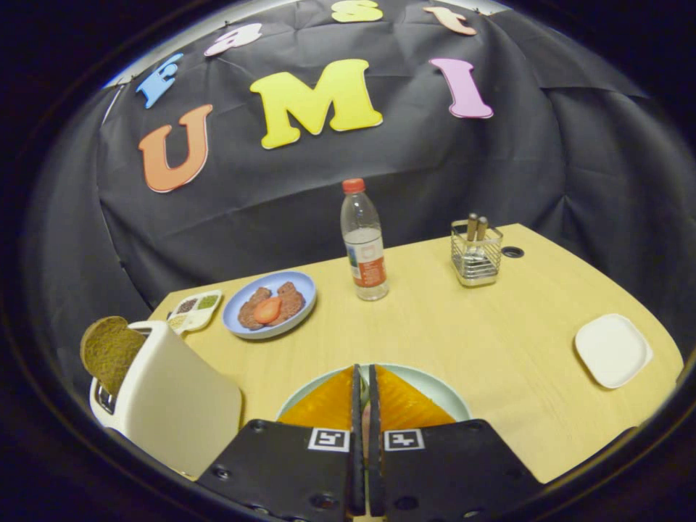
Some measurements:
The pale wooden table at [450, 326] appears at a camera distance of 309 millimetres.
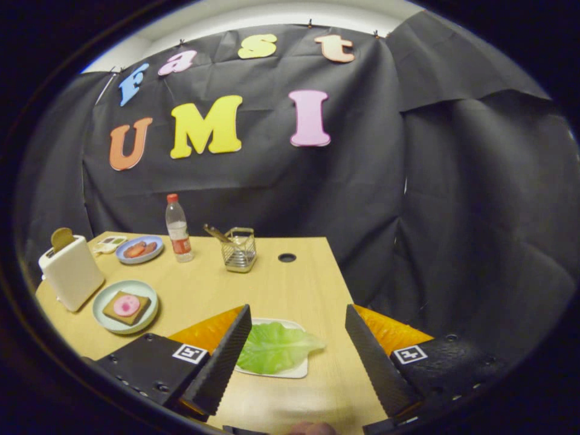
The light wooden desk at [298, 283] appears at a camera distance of 446 millimetres.
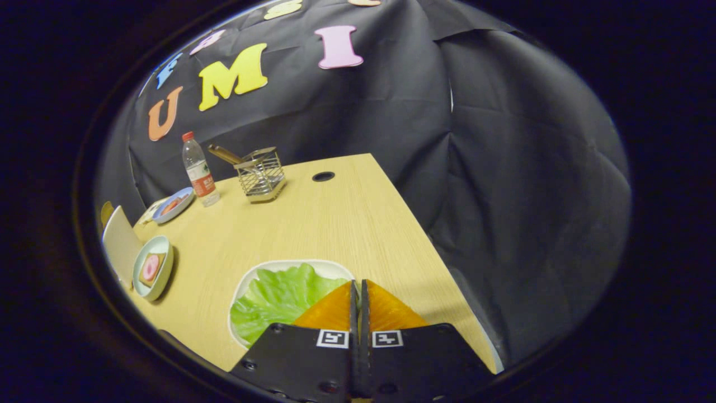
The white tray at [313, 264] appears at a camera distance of 183 millimetres.
